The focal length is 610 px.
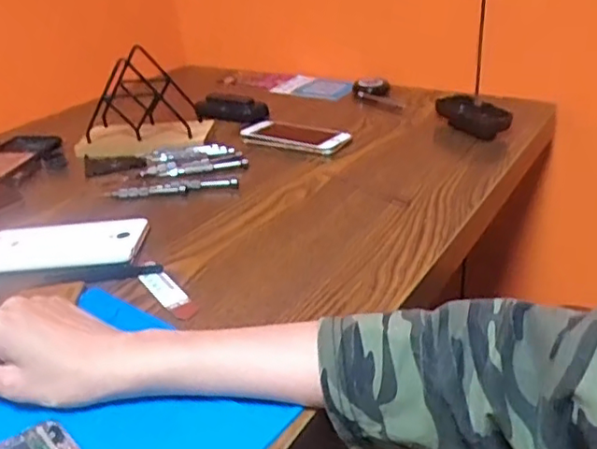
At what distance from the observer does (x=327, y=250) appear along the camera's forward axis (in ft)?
1.77

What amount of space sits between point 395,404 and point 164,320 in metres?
0.20

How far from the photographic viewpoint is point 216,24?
1.17m

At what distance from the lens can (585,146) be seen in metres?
0.78

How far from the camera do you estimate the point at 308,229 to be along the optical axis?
569 mm

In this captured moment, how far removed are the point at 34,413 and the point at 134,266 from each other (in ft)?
0.53

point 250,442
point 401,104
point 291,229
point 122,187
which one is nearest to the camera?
point 250,442

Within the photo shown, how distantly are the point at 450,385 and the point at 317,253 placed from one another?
0.21 meters

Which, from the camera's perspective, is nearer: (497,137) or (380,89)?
(497,137)

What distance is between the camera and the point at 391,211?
0.60 meters

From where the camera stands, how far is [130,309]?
0.48 meters

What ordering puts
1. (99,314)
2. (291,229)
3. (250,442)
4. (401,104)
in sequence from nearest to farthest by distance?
(250,442) < (99,314) < (291,229) < (401,104)

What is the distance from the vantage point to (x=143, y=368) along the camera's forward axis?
37.6 centimetres

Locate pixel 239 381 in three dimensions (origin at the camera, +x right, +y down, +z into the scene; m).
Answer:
(-0.036, 0.095, 0.369)

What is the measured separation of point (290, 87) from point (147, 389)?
72.5cm

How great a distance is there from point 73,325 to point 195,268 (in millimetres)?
151

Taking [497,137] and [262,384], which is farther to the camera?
[497,137]

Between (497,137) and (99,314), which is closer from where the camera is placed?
(99,314)

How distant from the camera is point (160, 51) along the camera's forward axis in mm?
1245

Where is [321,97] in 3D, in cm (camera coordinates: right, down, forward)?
(3.7, -20.1, 96.5)

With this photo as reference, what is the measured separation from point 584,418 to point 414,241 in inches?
9.43

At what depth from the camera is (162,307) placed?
0.48 m

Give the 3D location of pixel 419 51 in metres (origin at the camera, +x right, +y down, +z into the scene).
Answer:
(0.224, -0.317, 1.120)
